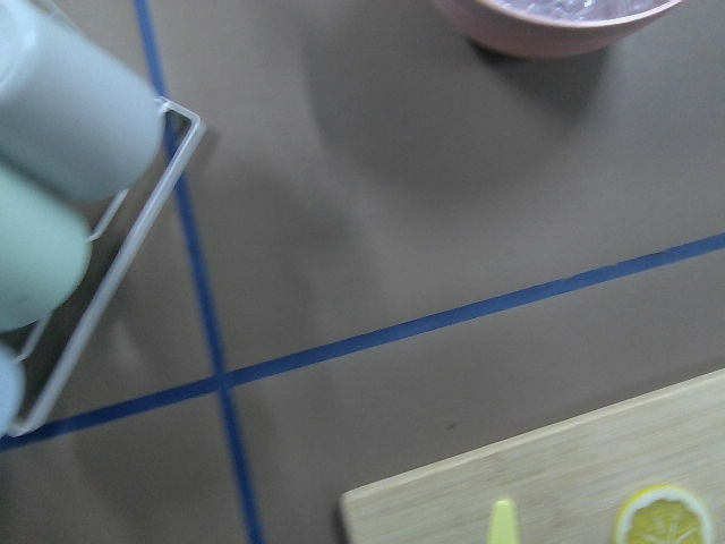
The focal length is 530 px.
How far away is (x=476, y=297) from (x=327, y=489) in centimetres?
15.6

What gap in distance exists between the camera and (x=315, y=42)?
0.368m

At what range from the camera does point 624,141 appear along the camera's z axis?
14.17 inches

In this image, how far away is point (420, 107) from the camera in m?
0.362

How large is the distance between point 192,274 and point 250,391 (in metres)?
0.087

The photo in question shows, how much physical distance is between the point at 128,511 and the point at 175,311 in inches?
5.07

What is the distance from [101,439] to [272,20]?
0.998 ft

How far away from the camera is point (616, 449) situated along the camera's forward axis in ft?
1.057

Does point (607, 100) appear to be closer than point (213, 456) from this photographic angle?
No

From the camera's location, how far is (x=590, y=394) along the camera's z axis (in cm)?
34.0

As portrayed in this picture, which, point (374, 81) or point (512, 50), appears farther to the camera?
point (374, 81)

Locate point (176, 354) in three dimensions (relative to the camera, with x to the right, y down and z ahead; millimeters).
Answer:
(-122, 52, 344)

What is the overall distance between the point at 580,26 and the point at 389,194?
0.481ft

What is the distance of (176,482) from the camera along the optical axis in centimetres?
33.3

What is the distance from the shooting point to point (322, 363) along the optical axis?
343 millimetres

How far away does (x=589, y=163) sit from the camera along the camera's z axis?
14.11 inches

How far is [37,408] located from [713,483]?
423 mm

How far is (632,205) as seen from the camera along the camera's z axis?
0.355 metres

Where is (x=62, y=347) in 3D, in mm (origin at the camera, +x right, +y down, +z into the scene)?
(-195, 48, 342)

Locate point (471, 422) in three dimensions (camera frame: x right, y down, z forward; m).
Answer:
(0.070, 0.095, 0.337)
